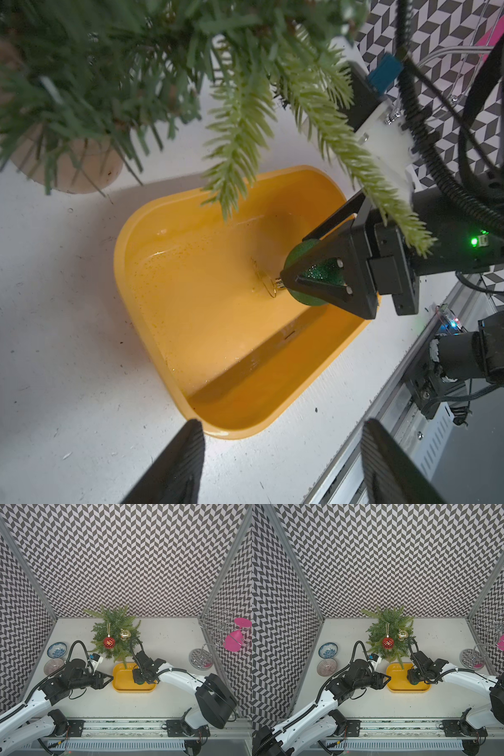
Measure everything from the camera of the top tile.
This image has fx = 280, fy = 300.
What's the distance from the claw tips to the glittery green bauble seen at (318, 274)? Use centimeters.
Approximately 14 cm
